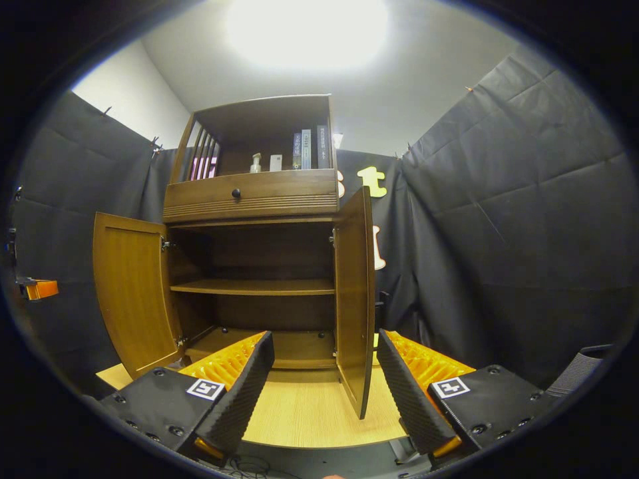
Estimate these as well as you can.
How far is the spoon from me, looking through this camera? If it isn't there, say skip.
skip
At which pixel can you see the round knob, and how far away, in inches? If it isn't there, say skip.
x=236, y=193, 21.4 in
